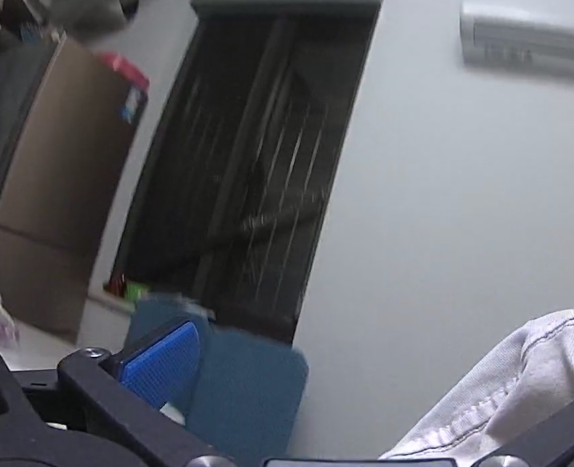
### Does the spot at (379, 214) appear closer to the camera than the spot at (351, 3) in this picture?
yes

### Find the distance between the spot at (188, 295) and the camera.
1.95 meters

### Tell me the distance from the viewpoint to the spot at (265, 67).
2.06 meters

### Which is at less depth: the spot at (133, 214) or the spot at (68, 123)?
the spot at (68, 123)

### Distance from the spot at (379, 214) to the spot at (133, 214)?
1.13 meters

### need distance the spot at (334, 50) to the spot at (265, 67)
0.30 meters

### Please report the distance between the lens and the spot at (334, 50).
1.98 meters

